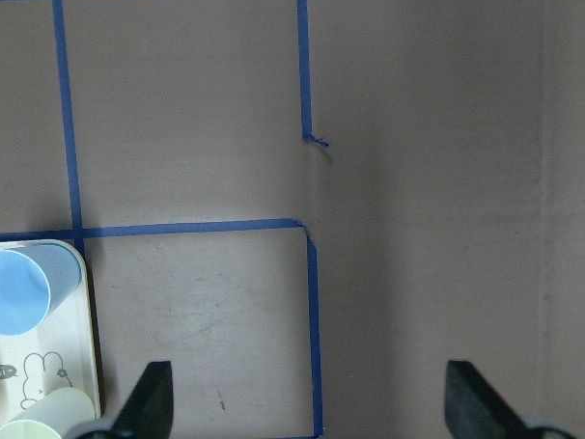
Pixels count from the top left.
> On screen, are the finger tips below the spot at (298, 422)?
no
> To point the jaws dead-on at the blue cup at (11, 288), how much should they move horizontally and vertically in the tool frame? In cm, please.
27.5 cm to the left and 5.1 cm down
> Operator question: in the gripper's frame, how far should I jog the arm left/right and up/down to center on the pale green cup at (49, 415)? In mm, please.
225 mm to the left and 160 mm down
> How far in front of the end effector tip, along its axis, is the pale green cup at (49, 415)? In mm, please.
232 mm
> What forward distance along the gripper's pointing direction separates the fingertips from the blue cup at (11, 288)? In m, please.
0.268 m
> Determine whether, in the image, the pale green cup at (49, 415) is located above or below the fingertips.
below
